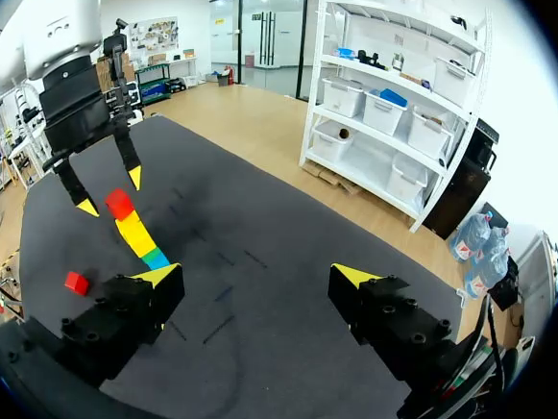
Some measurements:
### How far into the scene is pixel (371, 237), counting from the camera? Write numbers in words.
fourteen inches

### Looking at this photo, what's the depth of pixel (380, 96)? Write numbers in words.
forty-one inches

### Pixel (295, 70) — depth? Write numbers in words.
one hundred four inches

### What's the camera depth reading for pixel (345, 58)? Write numbers in words.
forty inches

### Tell me how far into the scene pixel (170, 307) sits, measured from the camera. Write numbers in words.
three inches

### Tell me how far into the scene pixel (249, 79) sits, measured from the camera. Write numbers in words.
one hundred twenty-five inches

